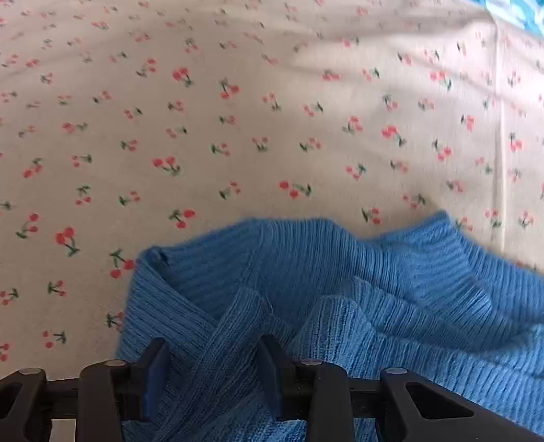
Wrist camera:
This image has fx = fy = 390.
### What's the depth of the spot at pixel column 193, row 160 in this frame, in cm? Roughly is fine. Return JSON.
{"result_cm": 23}

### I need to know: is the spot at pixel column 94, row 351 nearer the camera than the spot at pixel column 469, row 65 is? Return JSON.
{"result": true}

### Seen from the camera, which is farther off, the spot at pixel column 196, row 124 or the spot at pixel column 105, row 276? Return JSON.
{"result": "spot at pixel column 196, row 124"}

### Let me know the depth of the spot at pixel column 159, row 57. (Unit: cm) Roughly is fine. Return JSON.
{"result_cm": 28}

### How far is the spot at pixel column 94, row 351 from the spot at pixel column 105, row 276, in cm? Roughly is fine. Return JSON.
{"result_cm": 4}

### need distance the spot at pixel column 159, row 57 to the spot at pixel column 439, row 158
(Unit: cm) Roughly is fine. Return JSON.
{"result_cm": 22}

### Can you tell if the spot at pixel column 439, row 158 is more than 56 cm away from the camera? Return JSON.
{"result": false}

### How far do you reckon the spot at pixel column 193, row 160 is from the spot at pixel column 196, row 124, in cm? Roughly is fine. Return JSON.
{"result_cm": 3}

